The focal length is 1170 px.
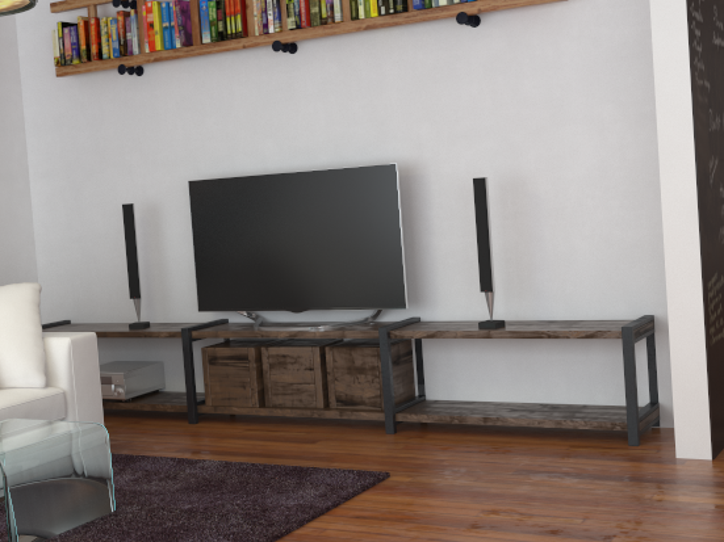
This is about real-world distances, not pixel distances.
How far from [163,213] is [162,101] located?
2.04 feet

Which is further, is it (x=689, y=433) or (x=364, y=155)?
(x=364, y=155)

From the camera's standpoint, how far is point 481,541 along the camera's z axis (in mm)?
3818

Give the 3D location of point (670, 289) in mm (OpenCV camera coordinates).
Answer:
(1217, 72, 4692)

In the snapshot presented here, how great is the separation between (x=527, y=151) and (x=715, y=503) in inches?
78.0

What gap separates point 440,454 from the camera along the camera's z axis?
5.04 meters

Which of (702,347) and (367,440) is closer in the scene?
(702,347)

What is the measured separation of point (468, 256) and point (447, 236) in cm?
14

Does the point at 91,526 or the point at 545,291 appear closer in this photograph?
the point at 91,526

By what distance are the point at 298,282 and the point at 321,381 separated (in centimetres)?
51

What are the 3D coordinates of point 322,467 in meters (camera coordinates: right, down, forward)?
(-0.17, 0.82, 4.86)

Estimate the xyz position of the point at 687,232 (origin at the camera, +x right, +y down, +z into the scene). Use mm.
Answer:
(1270, -150, 4639)

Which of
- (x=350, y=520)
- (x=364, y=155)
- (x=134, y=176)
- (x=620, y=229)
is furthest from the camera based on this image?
(x=134, y=176)

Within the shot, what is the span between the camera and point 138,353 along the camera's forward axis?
6.66m

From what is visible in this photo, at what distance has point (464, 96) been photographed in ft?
18.3

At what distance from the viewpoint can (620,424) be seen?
5.04 metres

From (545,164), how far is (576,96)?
1.11ft

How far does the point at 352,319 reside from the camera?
5.98 meters

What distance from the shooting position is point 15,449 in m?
3.98

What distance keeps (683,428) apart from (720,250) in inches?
30.4

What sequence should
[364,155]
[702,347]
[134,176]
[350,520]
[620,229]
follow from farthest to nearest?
[134,176] → [364,155] → [620,229] → [702,347] → [350,520]

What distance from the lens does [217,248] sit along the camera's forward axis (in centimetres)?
610

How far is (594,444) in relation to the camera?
5066 mm
